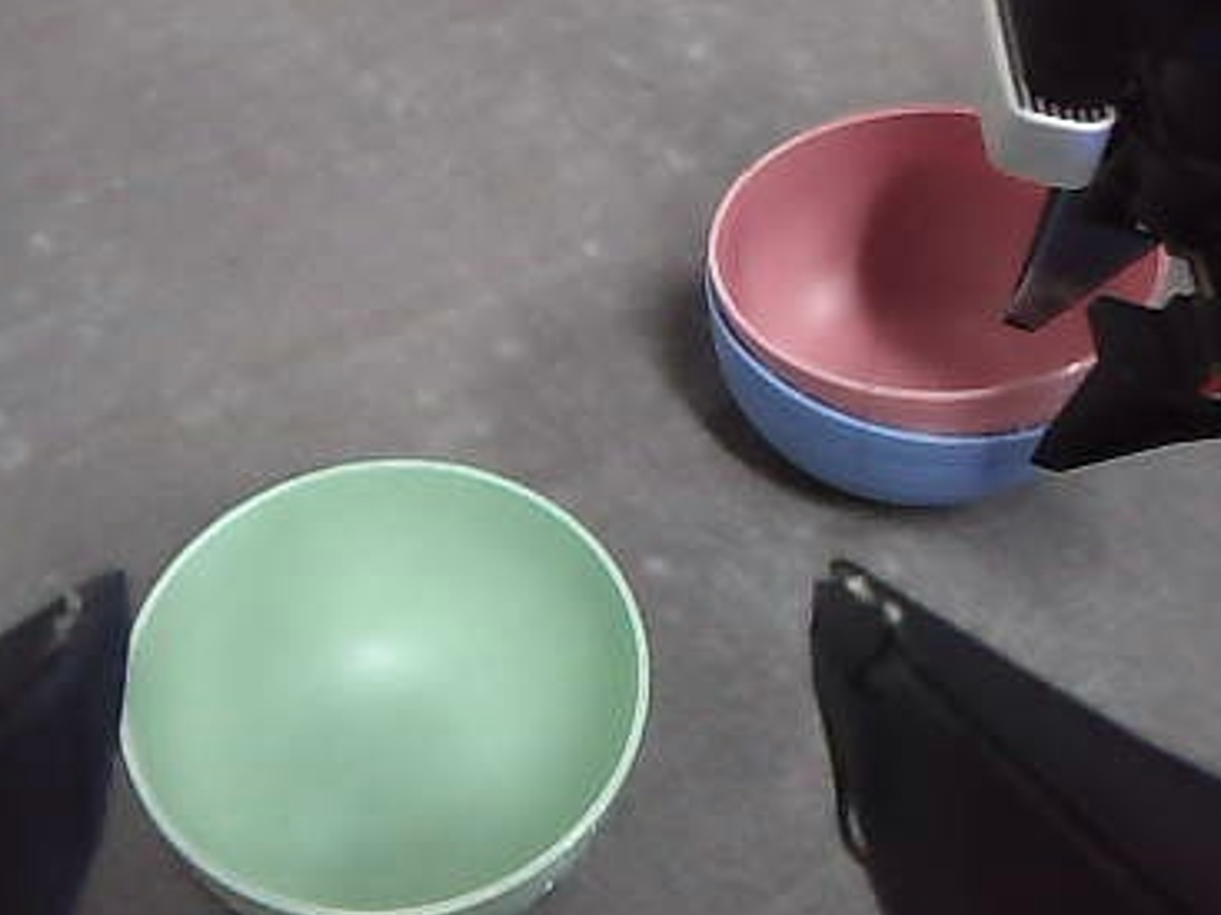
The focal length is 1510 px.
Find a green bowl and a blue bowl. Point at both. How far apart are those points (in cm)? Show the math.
Green bowl: pixel (387, 700), depth ~ 48.4 cm
Blue bowl: pixel (860, 457), depth ~ 52.0 cm
Difference in the image plane ~ 17.7 cm
Depth difference = 52.0 - 48.4 = 3.6 cm
Total distance = sqrt(difference in the image plane**2 + depth difference**2) = sqrt(17.7**2 + 3.6**2) = 18.1 cm
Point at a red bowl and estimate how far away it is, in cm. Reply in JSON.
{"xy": [866, 251], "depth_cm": 59.9}
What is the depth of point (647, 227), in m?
0.663
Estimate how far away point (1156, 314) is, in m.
0.430
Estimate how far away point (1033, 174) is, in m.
0.381
